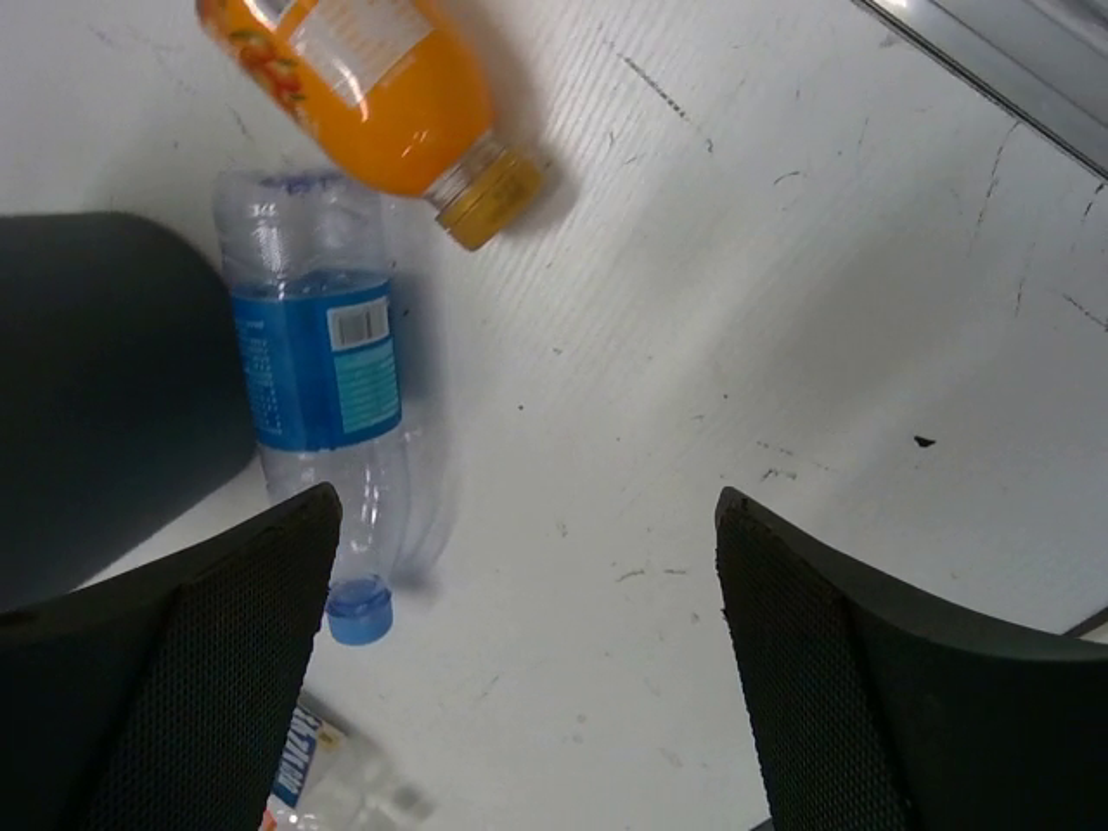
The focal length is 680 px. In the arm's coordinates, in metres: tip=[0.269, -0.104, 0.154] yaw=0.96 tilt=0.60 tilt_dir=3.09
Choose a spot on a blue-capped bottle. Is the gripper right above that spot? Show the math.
Blue-capped bottle: pixel (328, 399)
Where the gripper would land: (661, 339)
Error right in the image ≈ -0.122 m
Error up in the image ≈ -0.022 m
Image right, in the arm's axes = (cos(yaw), sin(yaw)) = (cos(0.96), sin(0.96)) = (0.574, 0.819)
Image up, in the arm's axes = (-sin(yaw), cos(yaw)) = (-0.819, 0.574)
Move = error right × image right + error up × image up = -0.122 × (0.574, 0.819) + (-0.022) × (-0.819, 0.574) = (-0.052, -0.113) m
Target = tip + move = (0.269, -0.104) + (-0.052, -0.113) = (0.217, -0.217) m
Length of the move = √((-0.052)² + (-0.113)²) = 0.124 m
Lined up (within 0.02 m)? 0.124 ≥ 0.02, so no
